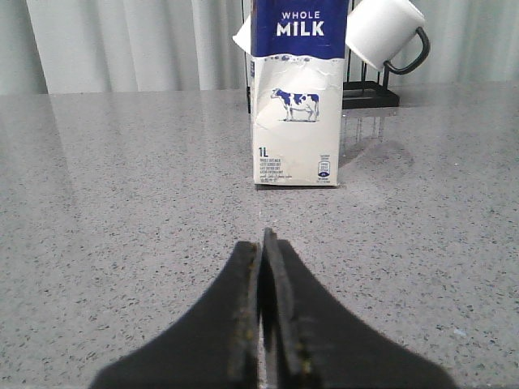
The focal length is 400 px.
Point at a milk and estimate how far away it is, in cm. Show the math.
Position in the image: (298, 34)
Endpoints: (250, 92), (341, 92)
Size in pixels = 341 - 250 = 91 px
Physical size ≈ 7.3 cm
Depth = focal length × physical size / size in pixels = 400 × 7.3 / 91 = 32.1 cm
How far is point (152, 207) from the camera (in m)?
0.336
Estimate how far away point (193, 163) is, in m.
0.425
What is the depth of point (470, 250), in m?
0.264
